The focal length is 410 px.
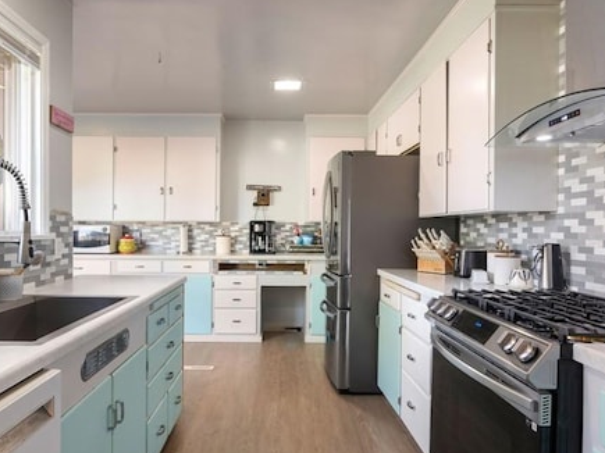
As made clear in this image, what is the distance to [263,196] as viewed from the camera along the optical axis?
487 cm

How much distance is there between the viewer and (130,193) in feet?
14.6

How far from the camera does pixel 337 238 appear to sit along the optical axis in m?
3.05

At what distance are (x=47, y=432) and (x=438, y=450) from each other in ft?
4.65

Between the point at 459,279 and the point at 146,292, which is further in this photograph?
the point at 459,279

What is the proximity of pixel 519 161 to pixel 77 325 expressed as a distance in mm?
1981

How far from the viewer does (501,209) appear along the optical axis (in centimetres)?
202

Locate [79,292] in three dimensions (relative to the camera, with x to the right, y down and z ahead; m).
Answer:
(-1.00, 0.30, 1.74)

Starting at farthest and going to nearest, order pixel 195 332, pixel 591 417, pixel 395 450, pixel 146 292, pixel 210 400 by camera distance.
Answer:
pixel 195 332, pixel 210 400, pixel 395 450, pixel 146 292, pixel 591 417

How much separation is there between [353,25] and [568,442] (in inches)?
94.2

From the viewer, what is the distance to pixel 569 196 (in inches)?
76.3

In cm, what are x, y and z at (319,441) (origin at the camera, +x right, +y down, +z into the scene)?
(9, 121, 228)

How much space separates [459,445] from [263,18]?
242cm

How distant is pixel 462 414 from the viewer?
146cm

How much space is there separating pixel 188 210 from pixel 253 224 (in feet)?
2.52

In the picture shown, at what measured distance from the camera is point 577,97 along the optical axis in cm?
127

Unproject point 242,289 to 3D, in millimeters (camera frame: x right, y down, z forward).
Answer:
(-644, 670, 4240)

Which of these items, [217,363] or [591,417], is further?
[217,363]

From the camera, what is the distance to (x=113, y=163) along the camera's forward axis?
444 cm

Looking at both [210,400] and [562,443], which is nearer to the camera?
[562,443]

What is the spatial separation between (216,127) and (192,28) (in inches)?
78.9

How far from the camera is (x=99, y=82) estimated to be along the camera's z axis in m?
3.51

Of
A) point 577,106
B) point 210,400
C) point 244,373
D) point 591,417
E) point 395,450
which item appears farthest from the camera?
point 244,373
